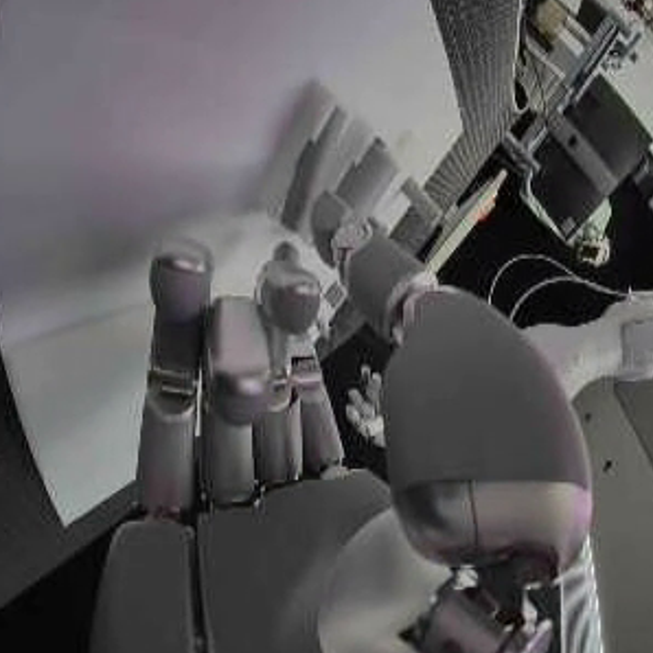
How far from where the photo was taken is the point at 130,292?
4.49 inches

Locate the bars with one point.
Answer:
(336,172)

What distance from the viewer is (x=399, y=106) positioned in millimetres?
162

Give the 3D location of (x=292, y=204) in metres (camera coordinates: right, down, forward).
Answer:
(-0.016, -0.046, 0.133)

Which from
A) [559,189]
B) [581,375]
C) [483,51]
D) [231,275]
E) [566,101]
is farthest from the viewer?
[559,189]

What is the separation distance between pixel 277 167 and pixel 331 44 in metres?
0.05

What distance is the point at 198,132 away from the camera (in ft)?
0.29

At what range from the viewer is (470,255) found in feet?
7.33

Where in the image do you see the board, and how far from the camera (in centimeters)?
[158, 66], 6.1 centimeters

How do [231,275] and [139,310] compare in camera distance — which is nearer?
[139,310]

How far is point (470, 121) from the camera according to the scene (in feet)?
0.99

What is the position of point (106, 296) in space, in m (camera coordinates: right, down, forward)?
(-0.093, -0.008, 0.104)

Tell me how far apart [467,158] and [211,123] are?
0.47m

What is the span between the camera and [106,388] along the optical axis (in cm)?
14.2

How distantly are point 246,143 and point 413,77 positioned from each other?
11.4 centimetres

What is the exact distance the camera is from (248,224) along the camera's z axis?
145 millimetres

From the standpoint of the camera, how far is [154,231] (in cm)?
10.3

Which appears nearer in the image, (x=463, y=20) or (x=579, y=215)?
(x=463, y=20)

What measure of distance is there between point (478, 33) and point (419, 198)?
0.13 m
